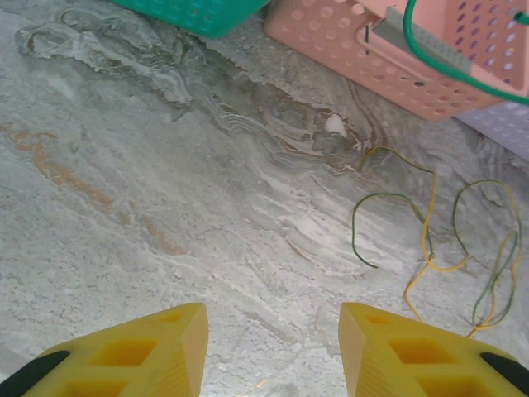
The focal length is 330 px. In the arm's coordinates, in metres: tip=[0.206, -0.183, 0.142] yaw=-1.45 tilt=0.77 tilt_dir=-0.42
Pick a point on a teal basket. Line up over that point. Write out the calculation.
Teal basket: pixel (210, 18)
Going straight down, the gripper lands at: (185, 289)
Gap right in the image ≈ 0.000 m
Gap up in the image ≈ 0.169 m
Image right, in the arm's axes = (cos(yaw), sin(yaw)) = (cos(-1.45), sin(-1.45)) = (0.121, -0.993)
Image up, in the arm's axes = (-sin(yaw), cos(yaw)) = (0.993, 0.121)
Move = gap right * image right + gap up * image up = 0.000 * (0.121, -0.993) + 0.169 * (0.993, 0.121) = (0.168, 0.020) m
Goal = tip + move = (0.206, -0.183) + (0.168, 0.020) = (0.374, -0.163) m
Length of the move = sqrt(0.168^2 + 0.020^2) = 0.169 m
Already lined up (within 0.02 m)? 0.169 >= 0.02, so no
